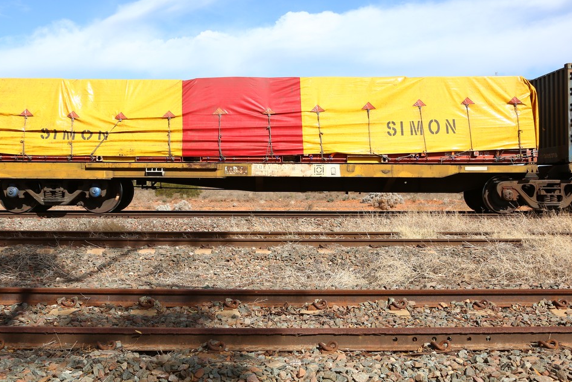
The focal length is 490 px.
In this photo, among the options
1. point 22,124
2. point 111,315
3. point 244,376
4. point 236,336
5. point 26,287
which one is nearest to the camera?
point 244,376

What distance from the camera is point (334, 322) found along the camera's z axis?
4456mm

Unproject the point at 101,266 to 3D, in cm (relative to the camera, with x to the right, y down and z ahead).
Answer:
(-245, 101, 642)

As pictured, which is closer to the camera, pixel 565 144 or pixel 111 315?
pixel 111 315

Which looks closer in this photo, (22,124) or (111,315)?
(111,315)

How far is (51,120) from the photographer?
10578 mm

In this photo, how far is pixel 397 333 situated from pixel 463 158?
26.5ft

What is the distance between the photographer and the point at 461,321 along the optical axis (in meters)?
4.59

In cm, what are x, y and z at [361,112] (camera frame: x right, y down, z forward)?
(166, -175, 1098)

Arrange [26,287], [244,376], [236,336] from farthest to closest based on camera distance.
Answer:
1. [26,287]
2. [236,336]
3. [244,376]

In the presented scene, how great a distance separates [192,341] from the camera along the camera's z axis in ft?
12.5

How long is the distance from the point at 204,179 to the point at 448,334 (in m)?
7.71

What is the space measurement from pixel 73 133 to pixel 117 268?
5.51 m

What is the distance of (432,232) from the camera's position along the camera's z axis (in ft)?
29.9

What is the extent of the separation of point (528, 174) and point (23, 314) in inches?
411

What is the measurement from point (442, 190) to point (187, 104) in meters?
6.10

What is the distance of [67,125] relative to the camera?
1063cm

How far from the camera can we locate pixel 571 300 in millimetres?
5188

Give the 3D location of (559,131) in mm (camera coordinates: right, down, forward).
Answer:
(6213, -1366, 11597)

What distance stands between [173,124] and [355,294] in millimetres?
7107

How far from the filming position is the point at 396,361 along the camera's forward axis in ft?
11.6

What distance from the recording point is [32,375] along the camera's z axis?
3055mm
